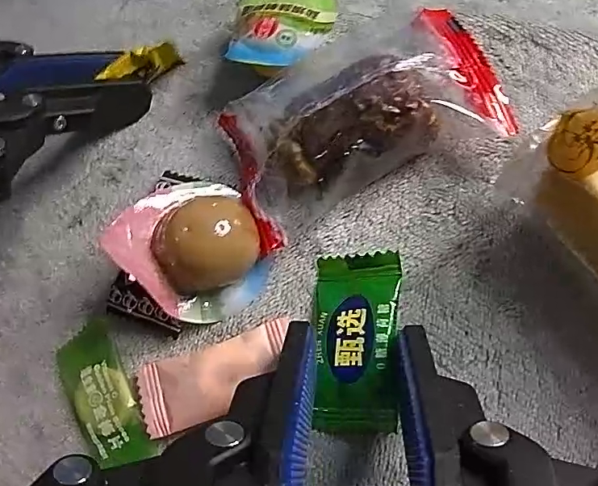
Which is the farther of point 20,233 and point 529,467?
point 20,233

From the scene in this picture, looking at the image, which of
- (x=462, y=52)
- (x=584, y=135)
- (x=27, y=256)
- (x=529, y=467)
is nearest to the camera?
(x=529, y=467)

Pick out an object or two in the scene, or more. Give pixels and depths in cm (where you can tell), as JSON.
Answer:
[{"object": "round green-lidded cup", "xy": [279, 27], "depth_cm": 15.7}, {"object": "dark green sachet", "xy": [357, 344], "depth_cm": 12.1}, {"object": "clear red-ended pack", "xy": [360, 114]}, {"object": "pink sachet", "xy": [216, 374], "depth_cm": 13.4}, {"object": "light green sachet", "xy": [103, 395], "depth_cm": 14.0}, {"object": "packaged brown egg", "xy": [205, 242], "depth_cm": 13.1}]

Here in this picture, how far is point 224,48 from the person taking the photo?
18.6 centimetres

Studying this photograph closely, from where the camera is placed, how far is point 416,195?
0.468 feet

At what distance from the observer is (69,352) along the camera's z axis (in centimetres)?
15.1

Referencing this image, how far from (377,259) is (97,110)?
4.32 inches

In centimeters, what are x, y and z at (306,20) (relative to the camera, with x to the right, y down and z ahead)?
(0.1, -7.6, 15.8)

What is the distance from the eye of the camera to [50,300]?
0.162 meters

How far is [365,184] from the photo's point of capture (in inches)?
5.75

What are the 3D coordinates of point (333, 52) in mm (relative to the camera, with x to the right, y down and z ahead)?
(10, -60, 149)

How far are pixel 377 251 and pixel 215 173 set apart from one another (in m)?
0.061

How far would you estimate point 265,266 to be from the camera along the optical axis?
146 millimetres

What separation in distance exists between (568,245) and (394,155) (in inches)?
2.16

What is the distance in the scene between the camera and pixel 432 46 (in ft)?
0.444

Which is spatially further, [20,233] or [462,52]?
[20,233]

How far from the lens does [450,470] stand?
6.8 cm

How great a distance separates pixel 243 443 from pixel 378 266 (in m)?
0.070
